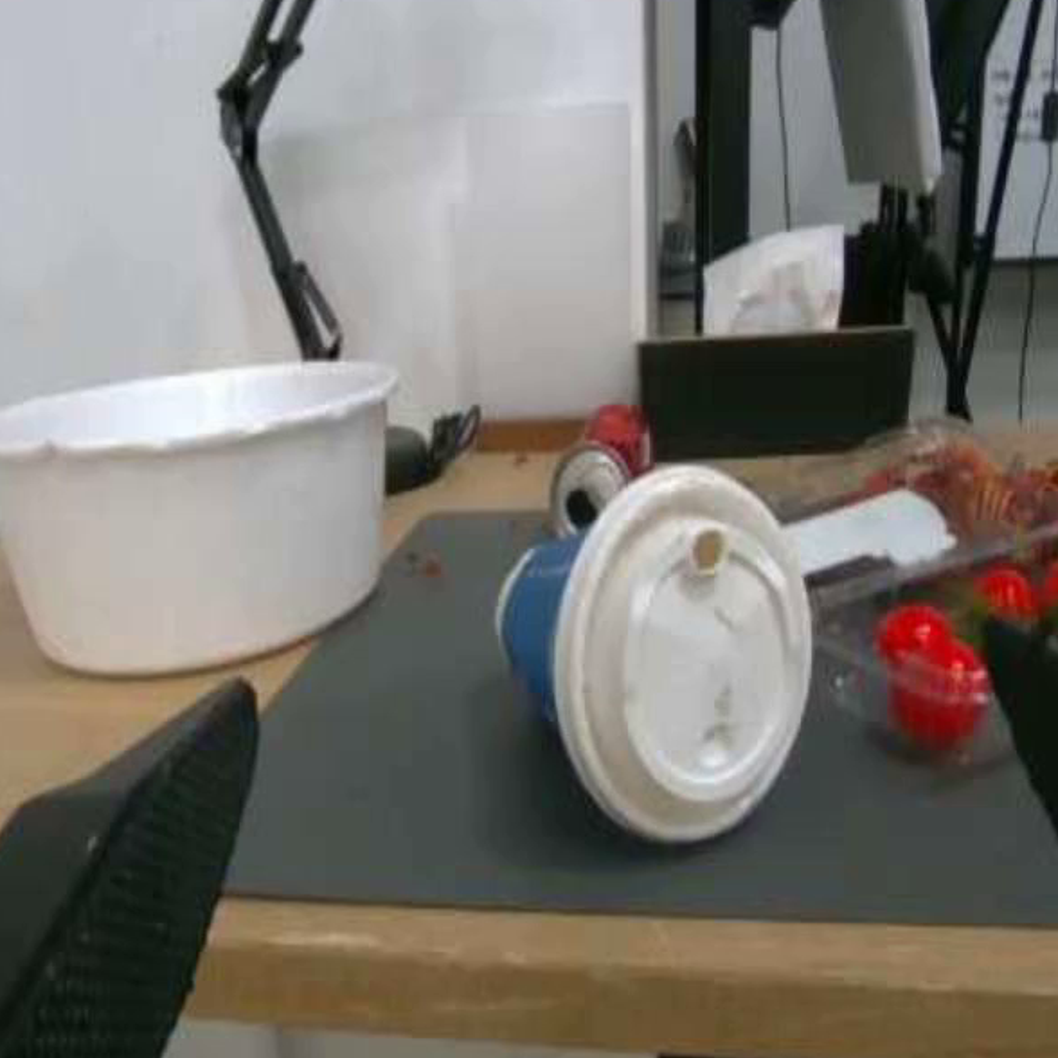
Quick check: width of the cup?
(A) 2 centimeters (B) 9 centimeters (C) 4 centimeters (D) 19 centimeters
(B) 9 centimeters
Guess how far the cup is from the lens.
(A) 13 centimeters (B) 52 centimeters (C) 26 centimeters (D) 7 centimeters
(C) 26 centimeters
